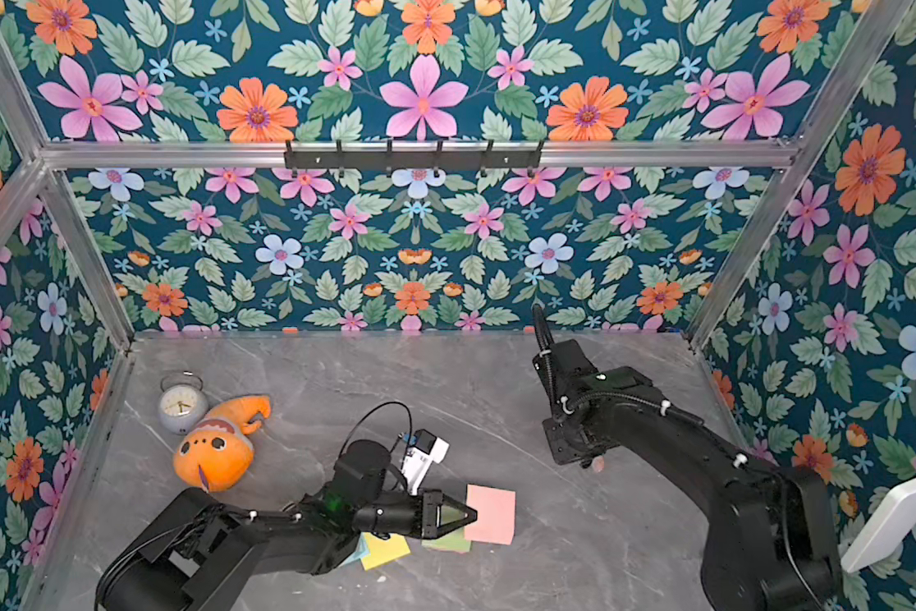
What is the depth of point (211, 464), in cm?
94.1
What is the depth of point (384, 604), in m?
0.887
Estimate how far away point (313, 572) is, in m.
0.681
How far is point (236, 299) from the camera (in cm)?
119.6
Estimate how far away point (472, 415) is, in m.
1.107
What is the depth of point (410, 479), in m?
0.823
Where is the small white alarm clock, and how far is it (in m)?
(182, 400), 1.069 m
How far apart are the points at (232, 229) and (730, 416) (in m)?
1.004
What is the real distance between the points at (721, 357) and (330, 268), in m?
0.798
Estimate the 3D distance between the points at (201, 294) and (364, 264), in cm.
33.0
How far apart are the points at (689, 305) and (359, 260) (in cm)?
67.8
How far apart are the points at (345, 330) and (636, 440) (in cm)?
74.1
